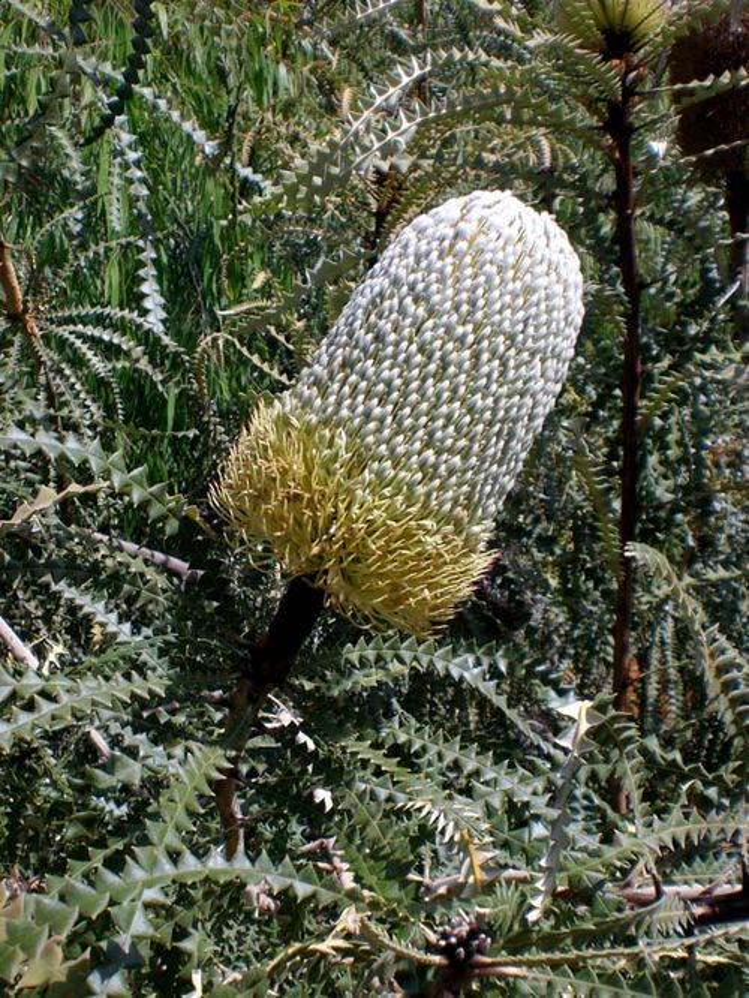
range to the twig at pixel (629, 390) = 0.619 meters
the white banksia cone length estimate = 0.131 meters
